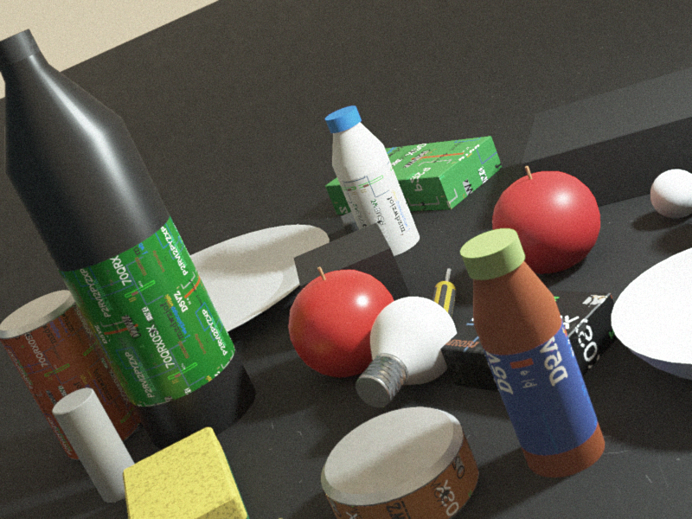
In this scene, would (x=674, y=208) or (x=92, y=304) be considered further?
(x=674, y=208)

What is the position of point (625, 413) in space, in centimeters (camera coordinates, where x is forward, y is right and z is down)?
(55.2, 15.8, 8.7)

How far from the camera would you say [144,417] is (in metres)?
0.724

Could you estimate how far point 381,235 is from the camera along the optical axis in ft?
2.640

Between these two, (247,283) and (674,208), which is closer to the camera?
(674,208)

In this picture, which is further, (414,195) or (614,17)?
(614,17)

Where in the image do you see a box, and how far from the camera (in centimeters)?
(435, 173), 95.6 centimeters

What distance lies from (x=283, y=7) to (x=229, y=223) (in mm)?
2395

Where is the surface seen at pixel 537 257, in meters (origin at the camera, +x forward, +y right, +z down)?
(0.715, 0.140, -0.002)

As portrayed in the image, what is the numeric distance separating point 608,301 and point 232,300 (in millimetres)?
435

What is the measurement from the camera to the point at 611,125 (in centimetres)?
82.3

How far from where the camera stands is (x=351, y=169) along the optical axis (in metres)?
0.876

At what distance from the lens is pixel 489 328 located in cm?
49.8

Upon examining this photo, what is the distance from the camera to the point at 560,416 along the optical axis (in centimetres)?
50.9

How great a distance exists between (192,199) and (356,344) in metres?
0.775

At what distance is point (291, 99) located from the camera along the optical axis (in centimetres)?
181.5

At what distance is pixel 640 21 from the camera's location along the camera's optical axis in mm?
1334

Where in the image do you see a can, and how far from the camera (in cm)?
(401, 468), 52.4 cm

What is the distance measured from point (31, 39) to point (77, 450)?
280 millimetres
